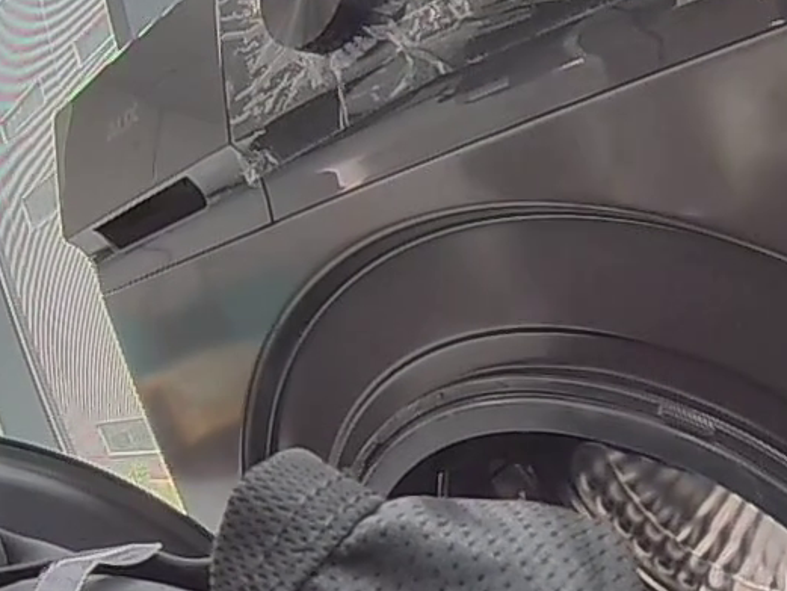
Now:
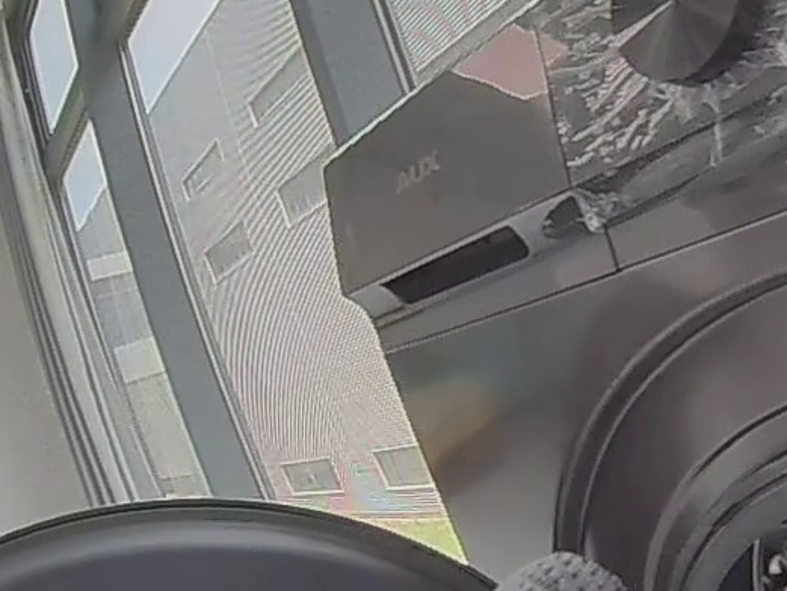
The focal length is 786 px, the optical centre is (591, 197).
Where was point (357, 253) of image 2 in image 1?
[76, 198]
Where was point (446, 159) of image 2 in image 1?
[144, 111]
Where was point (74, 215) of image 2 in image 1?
out of view
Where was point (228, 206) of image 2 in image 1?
[37, 155]
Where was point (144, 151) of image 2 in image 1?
out of view
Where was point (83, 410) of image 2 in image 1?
out of view
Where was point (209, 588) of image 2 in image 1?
out of view
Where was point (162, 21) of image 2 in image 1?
out of view
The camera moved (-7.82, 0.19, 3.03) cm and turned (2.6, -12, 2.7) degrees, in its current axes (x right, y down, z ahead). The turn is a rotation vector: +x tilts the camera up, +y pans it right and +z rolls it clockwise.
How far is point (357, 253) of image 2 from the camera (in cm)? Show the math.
Same point in image 1: (76, 198)
Lens distortion: too large to triangulate
Estimated depth ~ 44.6 cm
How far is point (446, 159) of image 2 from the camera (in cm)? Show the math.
Same point in image 1: (144, 111)
Lens distortion: too large to triangulate
Estimated depth ~ 38.3 cm
